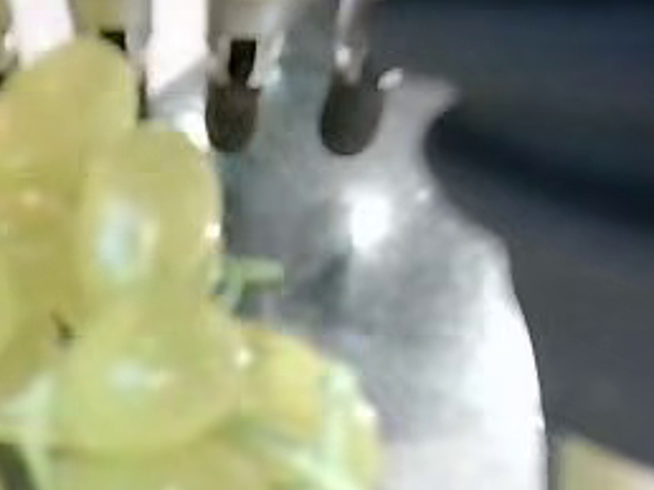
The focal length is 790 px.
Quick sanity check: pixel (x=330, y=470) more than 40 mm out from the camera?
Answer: Yes.
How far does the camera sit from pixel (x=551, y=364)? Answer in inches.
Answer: It's about 2.7 in away.
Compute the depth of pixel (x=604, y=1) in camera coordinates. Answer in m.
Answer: 0.051 m from the camera.
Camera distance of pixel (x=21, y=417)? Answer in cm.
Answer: 9.0 cm from the camera.
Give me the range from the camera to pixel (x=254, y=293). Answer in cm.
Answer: I'd estimate 16.6 cm.
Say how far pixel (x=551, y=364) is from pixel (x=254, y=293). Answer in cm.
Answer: 10.3 cm or so.
